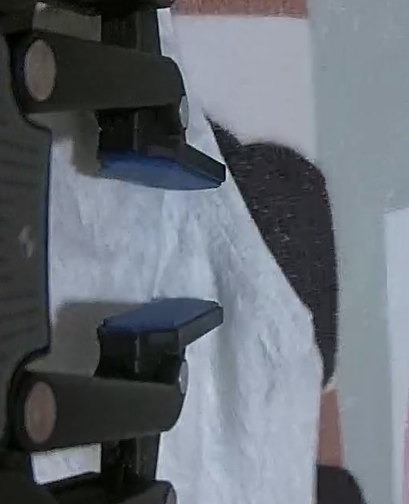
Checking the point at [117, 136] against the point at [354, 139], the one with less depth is the point at [117, 136].
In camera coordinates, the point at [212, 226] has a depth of 0.162 m.
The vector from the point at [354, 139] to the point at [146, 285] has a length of 0.095 m.
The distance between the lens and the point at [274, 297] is 0.167 m.
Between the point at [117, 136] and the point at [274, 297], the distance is 0.079 m.
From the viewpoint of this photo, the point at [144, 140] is 0.106 m away.
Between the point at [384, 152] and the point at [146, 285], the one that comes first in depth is the point at [146, 285].
